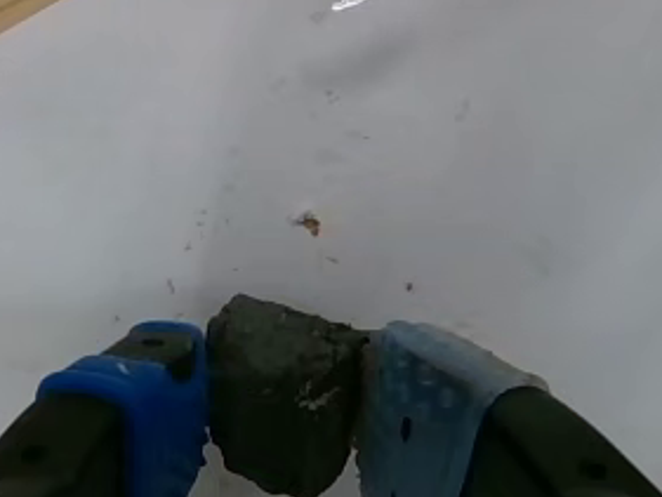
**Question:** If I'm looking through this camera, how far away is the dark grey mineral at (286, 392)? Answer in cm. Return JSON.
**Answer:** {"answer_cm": 12.4}

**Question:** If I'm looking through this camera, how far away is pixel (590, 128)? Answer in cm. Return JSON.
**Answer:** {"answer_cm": 12.3}

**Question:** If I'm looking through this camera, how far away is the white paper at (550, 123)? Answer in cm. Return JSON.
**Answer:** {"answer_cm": 12.3}

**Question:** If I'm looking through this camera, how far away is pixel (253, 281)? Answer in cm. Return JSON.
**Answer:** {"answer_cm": 12.3}

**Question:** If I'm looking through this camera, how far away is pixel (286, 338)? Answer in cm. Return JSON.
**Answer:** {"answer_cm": 12.7}

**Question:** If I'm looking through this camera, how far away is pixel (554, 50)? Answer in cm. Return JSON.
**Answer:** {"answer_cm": 12.0}

